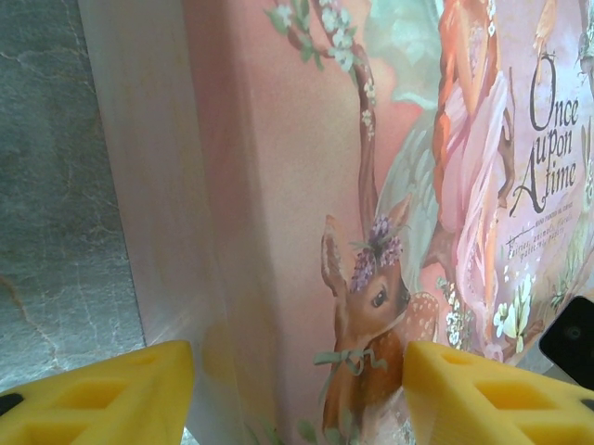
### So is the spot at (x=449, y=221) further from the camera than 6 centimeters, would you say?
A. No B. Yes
B

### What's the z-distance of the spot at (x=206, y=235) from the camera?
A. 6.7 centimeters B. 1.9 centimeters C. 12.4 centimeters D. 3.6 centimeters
A

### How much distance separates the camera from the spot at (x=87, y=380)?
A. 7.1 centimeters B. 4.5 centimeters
A

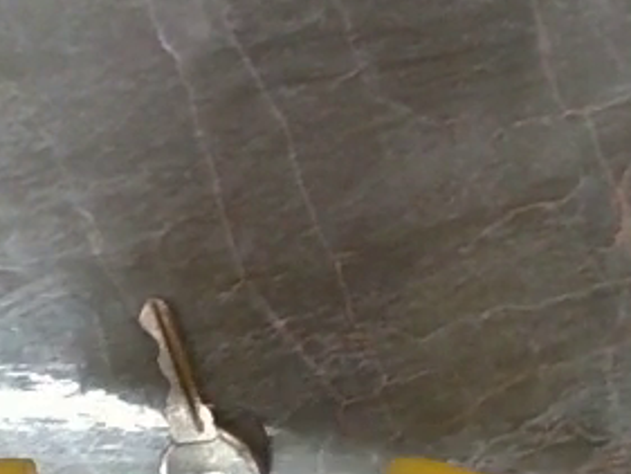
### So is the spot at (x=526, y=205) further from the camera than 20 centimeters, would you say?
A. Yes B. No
B

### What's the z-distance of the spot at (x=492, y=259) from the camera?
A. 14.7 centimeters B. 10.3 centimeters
B

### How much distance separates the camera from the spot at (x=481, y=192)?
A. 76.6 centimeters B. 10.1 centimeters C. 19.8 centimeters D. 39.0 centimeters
B

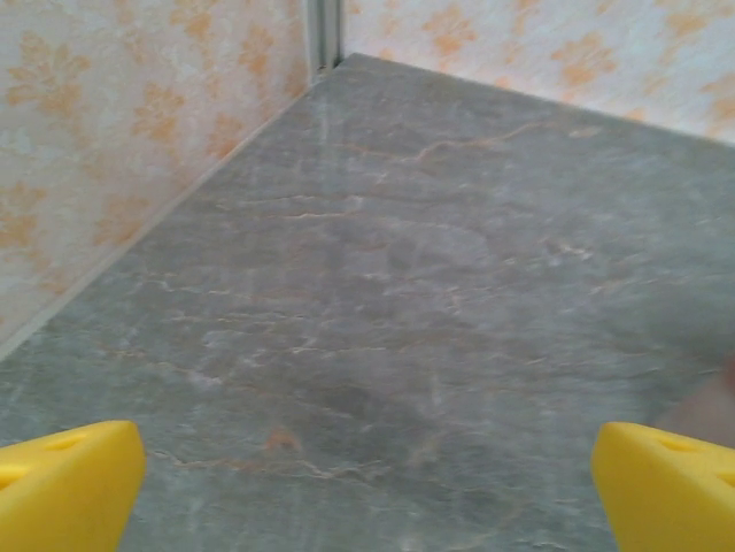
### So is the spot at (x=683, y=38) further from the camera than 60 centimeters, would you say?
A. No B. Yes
A

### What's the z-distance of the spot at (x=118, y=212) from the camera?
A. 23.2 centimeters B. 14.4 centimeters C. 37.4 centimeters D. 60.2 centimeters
C

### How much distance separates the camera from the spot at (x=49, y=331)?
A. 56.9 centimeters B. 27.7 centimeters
B

